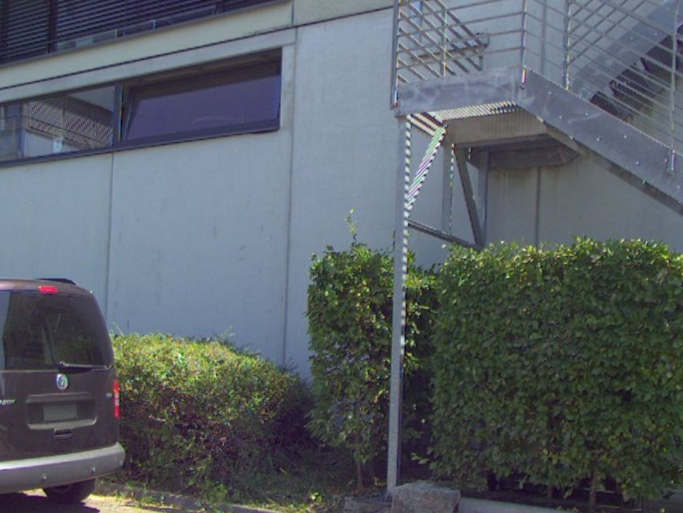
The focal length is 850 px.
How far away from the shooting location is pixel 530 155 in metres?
8.75

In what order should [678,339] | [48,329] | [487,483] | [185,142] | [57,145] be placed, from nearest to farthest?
[678,339] < [48,329] < [487,483] < [185,142] < [57,145]

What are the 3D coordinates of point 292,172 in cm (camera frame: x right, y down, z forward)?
(-59, -94, 1008)

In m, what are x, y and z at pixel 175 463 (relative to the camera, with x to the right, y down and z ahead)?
(-1.50, 1.80, 7.47)

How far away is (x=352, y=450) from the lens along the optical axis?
7.01 metres

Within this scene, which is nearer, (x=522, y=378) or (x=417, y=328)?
(x=522, y=378)

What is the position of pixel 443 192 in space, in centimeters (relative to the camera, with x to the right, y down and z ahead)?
(91, -54, 795)

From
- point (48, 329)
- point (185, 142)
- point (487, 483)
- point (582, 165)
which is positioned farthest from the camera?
point (185, 142)

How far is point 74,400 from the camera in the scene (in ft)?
20.6

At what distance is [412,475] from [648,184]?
2.66m

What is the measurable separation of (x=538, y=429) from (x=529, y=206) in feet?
9.76

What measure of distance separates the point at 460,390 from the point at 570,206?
9.33 feet

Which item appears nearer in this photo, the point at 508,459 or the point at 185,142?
the point at 508,459

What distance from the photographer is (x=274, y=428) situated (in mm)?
8213

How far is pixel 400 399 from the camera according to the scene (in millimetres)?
7261

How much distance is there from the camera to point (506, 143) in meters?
8.89

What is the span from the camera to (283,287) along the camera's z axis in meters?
9.95

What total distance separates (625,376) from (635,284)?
606mm

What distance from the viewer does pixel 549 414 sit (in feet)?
21.2

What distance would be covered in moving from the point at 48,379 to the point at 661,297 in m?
4.32

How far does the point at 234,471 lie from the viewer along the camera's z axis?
716 cm

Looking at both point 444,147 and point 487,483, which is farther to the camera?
point 444,147

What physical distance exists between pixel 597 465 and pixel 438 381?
4.11ft
